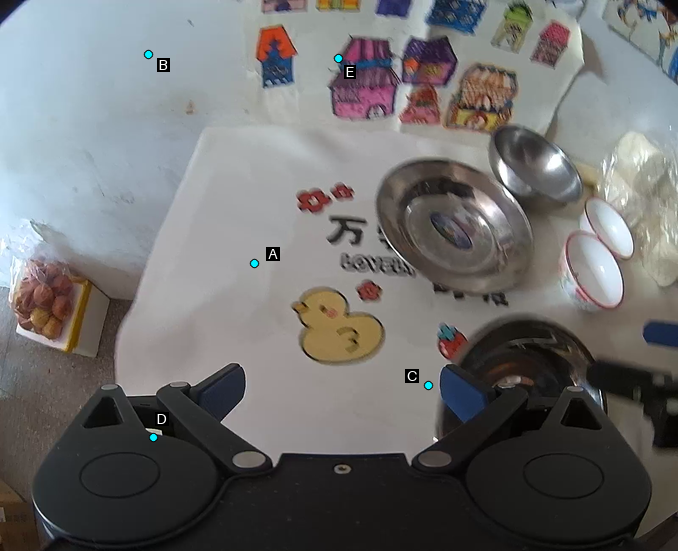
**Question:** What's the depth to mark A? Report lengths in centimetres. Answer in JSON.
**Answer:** {"answer_cm": 26.5}

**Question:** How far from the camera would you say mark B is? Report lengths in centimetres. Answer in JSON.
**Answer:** {"answer_cm": 23.4}

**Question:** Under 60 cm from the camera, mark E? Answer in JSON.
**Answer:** {"answer": true}

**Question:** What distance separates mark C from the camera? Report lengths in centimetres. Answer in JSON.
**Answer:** {"answer_cm": 22.9}

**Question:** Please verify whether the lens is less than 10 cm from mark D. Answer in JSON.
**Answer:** {"answer": true}

